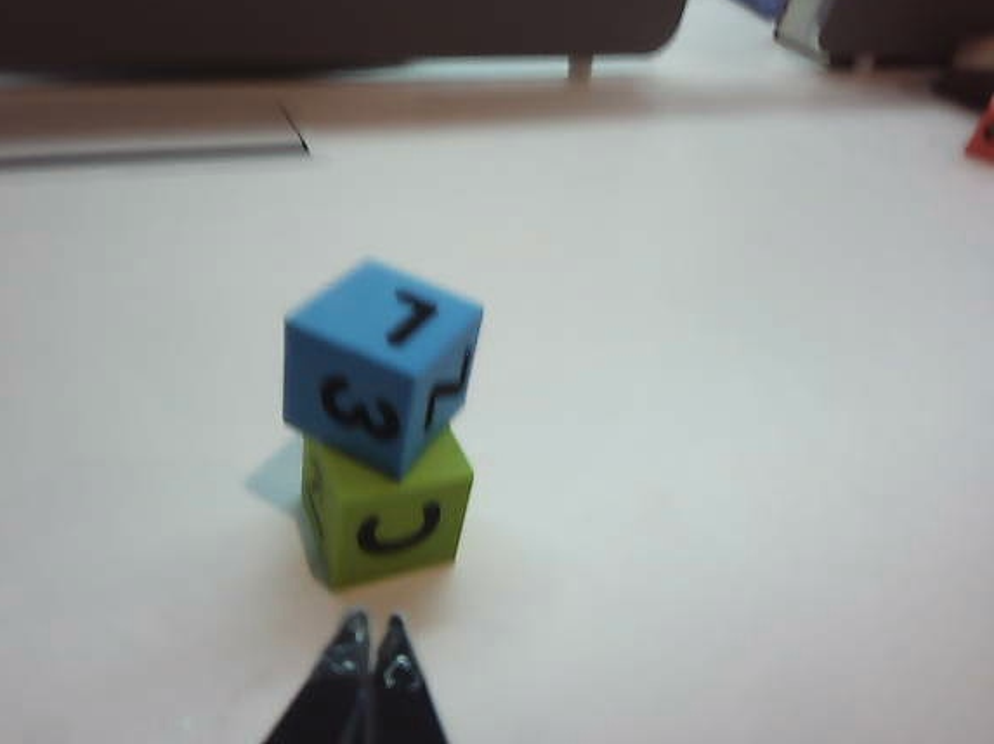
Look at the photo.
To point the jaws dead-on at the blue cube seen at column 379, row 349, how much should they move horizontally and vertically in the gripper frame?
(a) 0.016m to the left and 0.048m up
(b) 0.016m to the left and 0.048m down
b
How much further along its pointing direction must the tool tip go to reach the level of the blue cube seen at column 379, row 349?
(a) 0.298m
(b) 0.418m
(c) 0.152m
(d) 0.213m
c
